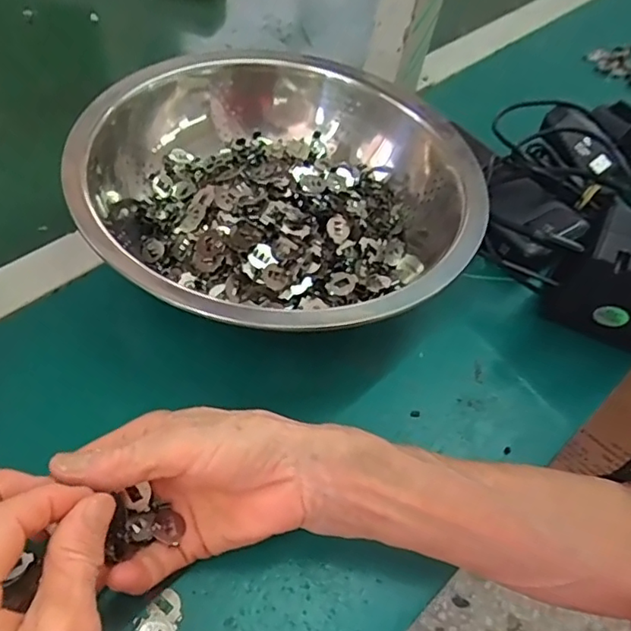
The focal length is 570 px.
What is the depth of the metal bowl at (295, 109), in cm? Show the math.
Opposite edges: (61, 182), (489, 201)
Real size ≈ 29.8 cm
Size in the image = √((489 − 61)² + (201 − 182)²) = 428 px
Distance = focal length × real size / size in the image = 570 × 29.8 / 428 = 39.7 cm
